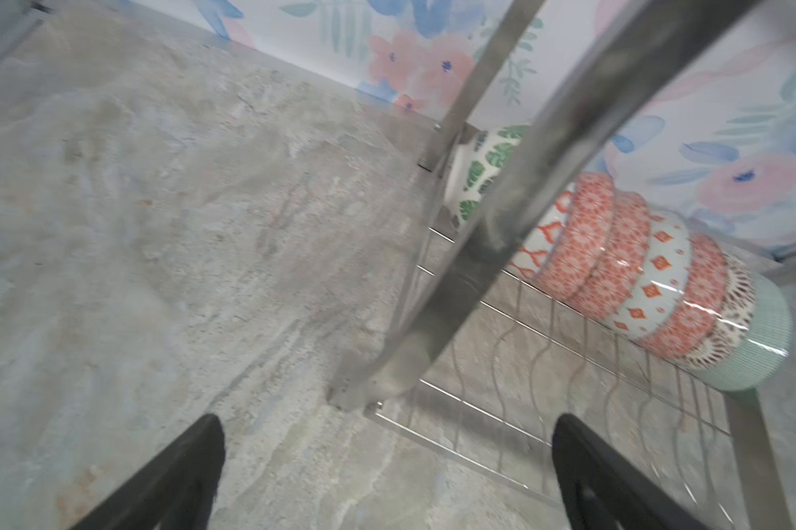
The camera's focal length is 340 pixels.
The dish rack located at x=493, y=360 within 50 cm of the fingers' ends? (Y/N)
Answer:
Y.
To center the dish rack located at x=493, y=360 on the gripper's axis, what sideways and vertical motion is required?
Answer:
10.1 cm right / 16.2 cm down.
